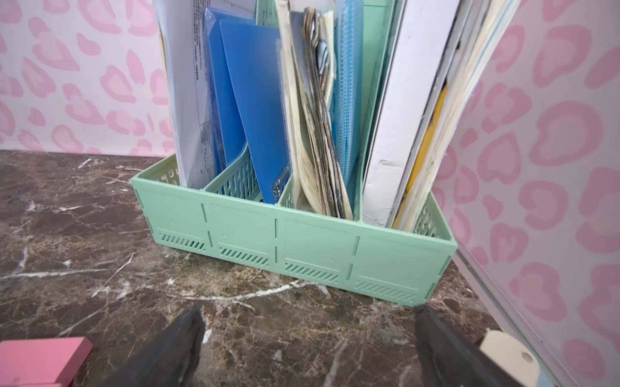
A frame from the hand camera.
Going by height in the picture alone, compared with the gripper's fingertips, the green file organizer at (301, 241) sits higher.
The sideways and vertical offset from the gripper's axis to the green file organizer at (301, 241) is 0.3 inches to the left and 2.0 inches down.
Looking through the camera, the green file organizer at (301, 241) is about 8.7 inches away.
